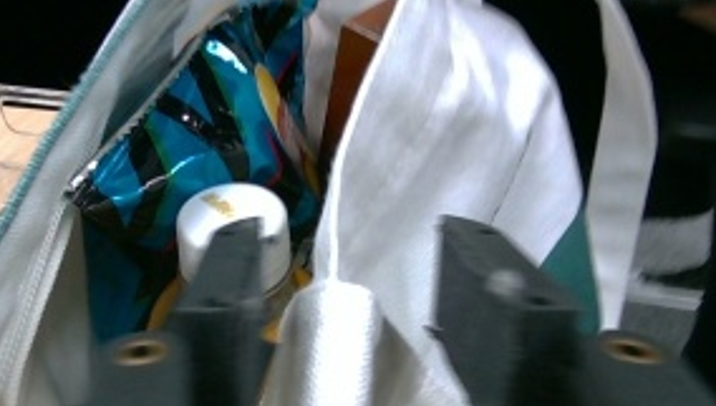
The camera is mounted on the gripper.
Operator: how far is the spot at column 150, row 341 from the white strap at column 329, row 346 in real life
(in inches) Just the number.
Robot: 1.4
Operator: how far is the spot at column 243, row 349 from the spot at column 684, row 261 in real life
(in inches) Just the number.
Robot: 51.0
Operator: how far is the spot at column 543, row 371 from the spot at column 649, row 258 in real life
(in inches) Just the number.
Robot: 48.9
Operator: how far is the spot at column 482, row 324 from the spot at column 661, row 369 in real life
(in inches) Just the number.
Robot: 1.0
